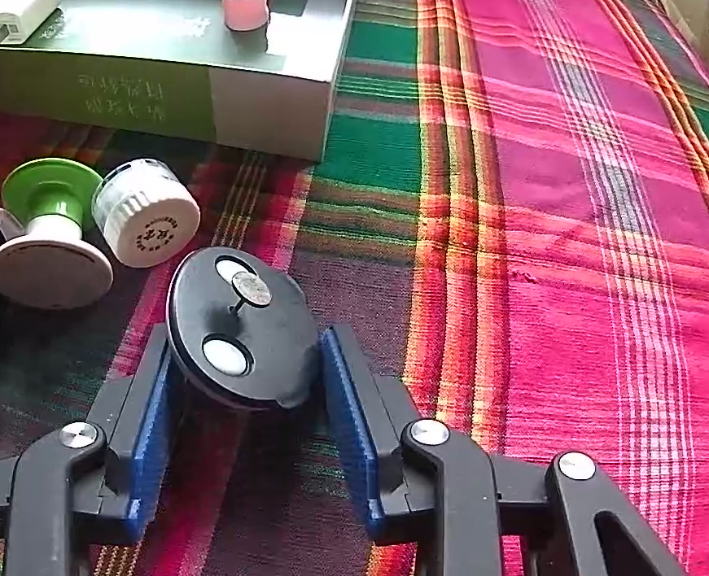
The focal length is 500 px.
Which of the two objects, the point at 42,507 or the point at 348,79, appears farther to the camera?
the point at 348,79

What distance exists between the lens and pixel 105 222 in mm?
122

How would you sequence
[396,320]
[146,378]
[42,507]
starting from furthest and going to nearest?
[396,320], [146,378], [42,507]

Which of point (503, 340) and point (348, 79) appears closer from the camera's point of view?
point (503, 340)

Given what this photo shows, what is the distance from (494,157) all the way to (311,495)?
0.134 meters

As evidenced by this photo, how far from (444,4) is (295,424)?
231 millimetres

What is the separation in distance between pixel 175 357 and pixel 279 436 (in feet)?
0.112

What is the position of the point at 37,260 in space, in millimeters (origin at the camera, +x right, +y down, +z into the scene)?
(-78, -5, 106)

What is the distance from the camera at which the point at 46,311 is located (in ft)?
0.414

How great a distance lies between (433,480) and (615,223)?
138 mm

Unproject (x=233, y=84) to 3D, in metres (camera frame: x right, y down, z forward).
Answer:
(-0.036, -0.063, 0.142)

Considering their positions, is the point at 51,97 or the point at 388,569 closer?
the point at 388,569

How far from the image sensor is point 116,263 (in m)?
0.139

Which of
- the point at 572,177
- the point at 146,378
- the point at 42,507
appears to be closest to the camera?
the point at 42,507

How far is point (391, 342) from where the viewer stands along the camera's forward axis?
13.8 cm

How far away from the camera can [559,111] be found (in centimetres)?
20.5

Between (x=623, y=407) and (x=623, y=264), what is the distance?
5.3cm

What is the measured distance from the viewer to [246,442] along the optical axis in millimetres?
118

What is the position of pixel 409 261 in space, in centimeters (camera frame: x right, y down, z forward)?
(1.7, -0.8, 15.3)

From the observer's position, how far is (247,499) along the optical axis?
111 millimetres

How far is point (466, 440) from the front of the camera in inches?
3.36

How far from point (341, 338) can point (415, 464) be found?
4.0 centimetres

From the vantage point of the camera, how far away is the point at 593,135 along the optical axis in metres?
0.199
